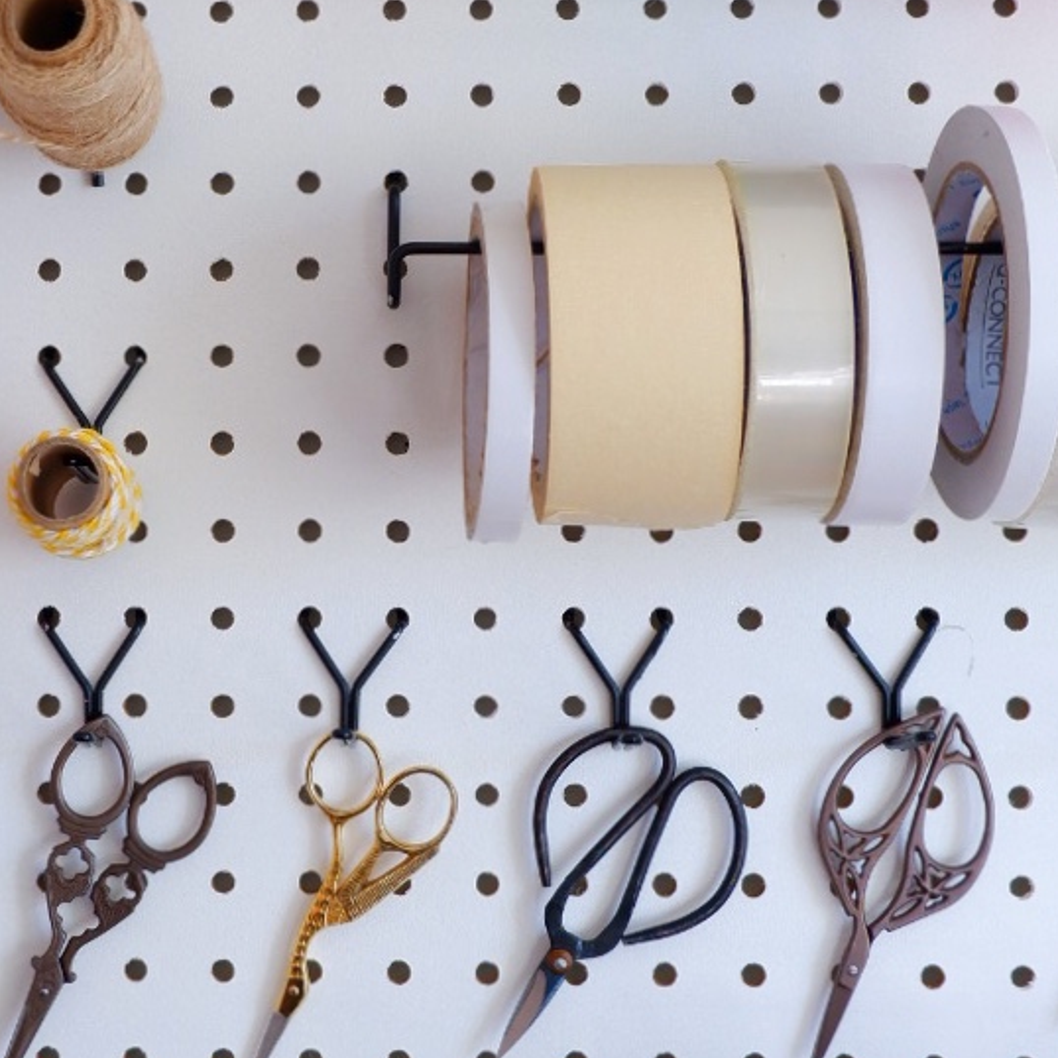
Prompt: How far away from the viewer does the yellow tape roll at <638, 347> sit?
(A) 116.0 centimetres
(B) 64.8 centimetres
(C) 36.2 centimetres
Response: B

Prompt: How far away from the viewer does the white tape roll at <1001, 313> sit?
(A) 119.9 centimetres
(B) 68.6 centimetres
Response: B

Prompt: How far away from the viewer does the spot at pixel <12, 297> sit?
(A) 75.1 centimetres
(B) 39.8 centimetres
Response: A

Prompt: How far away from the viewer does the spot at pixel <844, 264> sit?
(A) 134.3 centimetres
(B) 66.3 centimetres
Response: B

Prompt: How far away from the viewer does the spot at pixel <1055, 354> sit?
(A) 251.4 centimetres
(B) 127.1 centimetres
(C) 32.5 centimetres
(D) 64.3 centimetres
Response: D

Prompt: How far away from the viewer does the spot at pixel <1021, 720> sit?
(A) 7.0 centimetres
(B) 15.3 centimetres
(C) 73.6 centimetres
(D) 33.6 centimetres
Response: C

